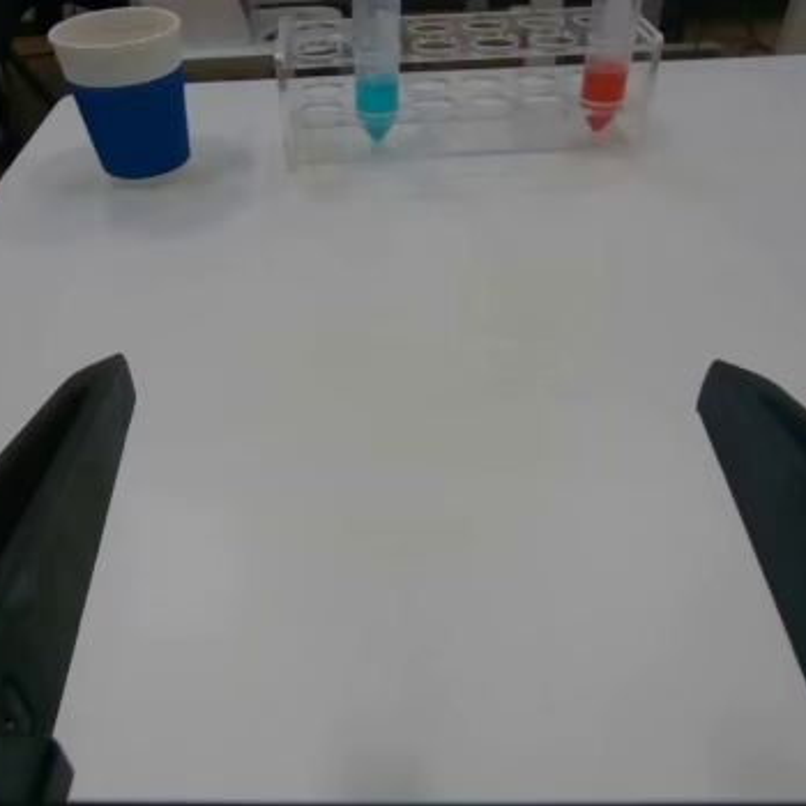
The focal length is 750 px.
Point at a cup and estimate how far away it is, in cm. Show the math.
Location: (118, 107)
Edge pixels: (76, 98), (182, 91)
Size in pixels = √((182 − 76)² + (98 − 91)²) = 106 px
Actual size ≈ 6.2 cm
Depth = focal length × actual size ÷ size in pixels = 750 × 6.2 ÷ 106 = 43.9 cm
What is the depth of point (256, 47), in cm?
200.0
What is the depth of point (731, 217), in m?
0.43
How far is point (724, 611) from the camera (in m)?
0.25
